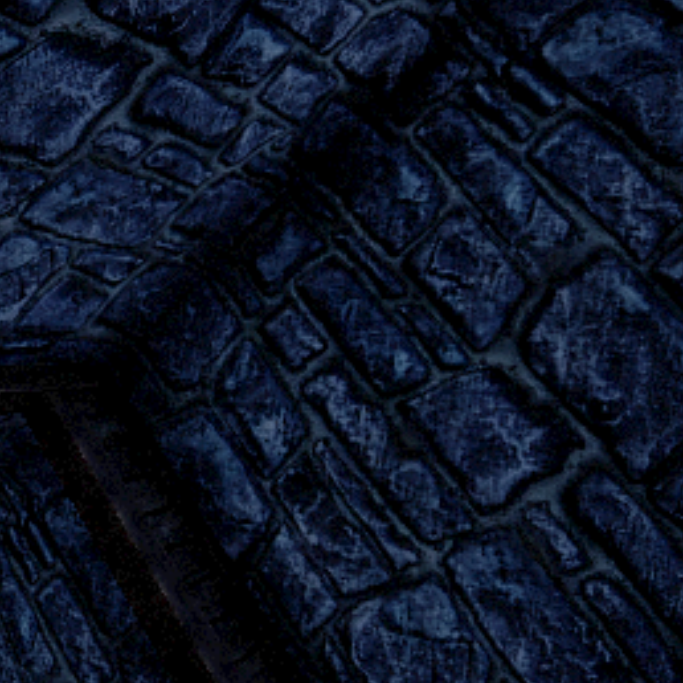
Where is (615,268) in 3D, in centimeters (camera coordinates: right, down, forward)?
(116, -35, 407)

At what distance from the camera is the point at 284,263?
15.1 ft

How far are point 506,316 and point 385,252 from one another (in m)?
0.66

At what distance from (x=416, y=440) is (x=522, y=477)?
19.3 inches

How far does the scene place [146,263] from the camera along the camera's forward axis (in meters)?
4.24

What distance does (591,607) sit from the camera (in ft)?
13.5

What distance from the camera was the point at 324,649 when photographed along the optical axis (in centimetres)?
452

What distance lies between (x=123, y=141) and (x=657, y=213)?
235 cm

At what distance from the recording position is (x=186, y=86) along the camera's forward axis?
3.19 metres

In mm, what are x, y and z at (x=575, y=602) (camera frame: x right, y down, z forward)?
(942, 1079, 4133)

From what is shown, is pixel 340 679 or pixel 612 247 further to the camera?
pixel 340 679

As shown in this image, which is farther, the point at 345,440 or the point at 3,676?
the point at 3,676

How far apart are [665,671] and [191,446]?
2.35 meters

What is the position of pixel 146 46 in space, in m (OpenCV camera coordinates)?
(-0.69, -1.05, 2.83)

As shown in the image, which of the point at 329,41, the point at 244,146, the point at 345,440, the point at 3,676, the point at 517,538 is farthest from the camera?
the point at 3,676

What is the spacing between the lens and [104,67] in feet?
9.08

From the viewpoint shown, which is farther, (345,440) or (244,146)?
(345,440)

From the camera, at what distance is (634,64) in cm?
404

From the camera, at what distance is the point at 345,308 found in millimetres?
4488

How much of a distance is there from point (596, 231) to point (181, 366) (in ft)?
7.40

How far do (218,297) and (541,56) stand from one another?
2.06m

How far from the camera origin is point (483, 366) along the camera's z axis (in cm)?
426

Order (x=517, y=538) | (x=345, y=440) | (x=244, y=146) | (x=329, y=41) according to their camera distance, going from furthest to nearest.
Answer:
(x=345, y=440), (x=517, y=538), (x=244, y=146), (x=329, y=41)
